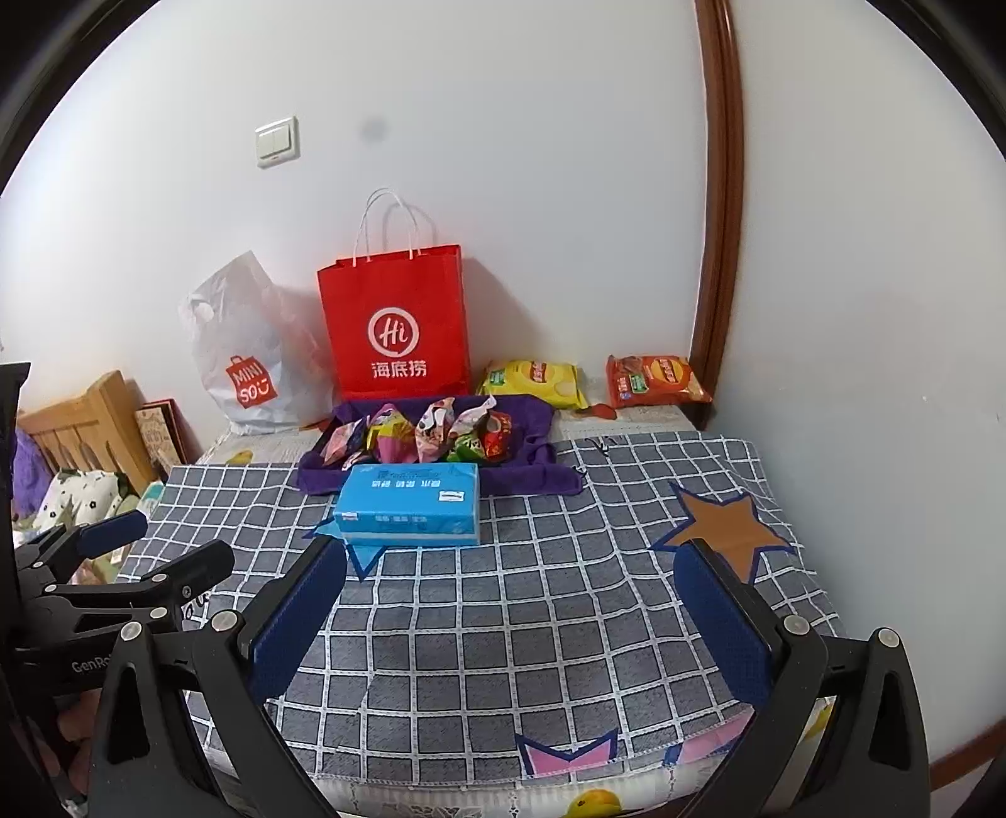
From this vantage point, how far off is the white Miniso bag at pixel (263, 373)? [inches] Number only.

21.9

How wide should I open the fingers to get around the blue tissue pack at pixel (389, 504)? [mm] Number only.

92

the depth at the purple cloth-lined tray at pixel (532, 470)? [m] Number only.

0.469

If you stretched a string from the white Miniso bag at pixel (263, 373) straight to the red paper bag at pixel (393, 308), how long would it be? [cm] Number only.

25.5

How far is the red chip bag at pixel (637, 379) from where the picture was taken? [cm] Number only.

68.4

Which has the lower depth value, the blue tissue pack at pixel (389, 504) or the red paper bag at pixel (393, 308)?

blue tissue pack

